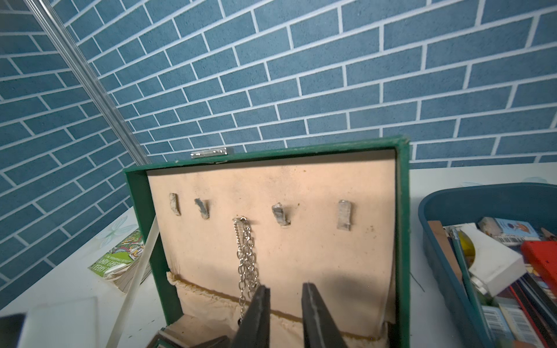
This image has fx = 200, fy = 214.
Horizontal and vertical move so the jaws point at the box @ (221, 173)? Report lengths in inches. Count right and up as positive. -2.0, 0.8
Ignoring left-right and up-down, how far ahead of the fingers along the tool axis is the box @ (221, 173)? Report lengths in inches. 3.3
